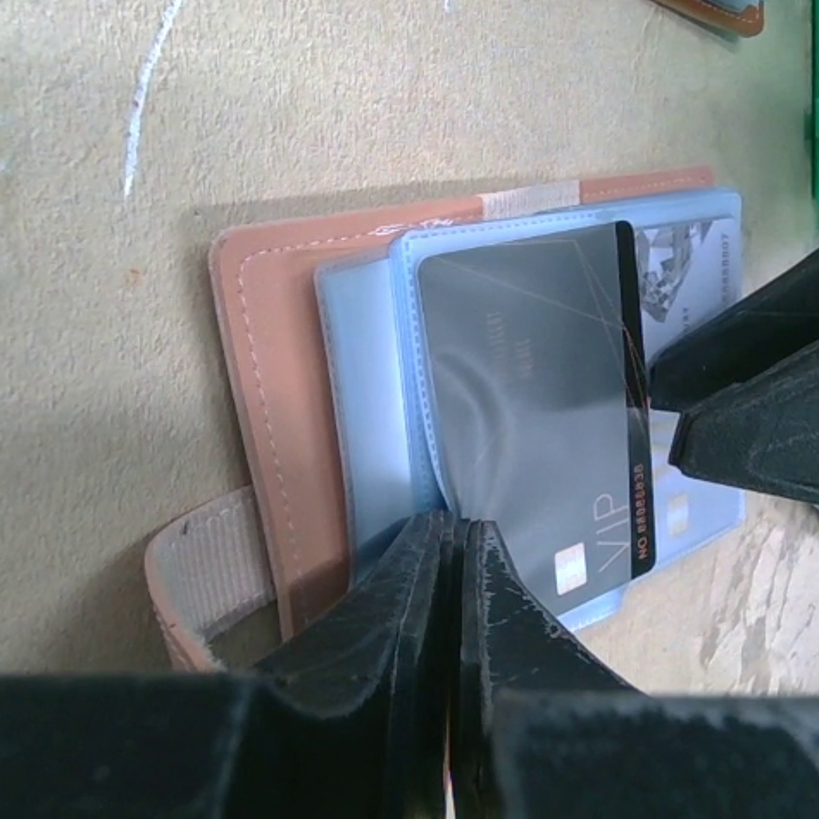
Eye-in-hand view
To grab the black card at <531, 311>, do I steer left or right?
right
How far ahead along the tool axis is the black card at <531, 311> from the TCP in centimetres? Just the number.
3.4
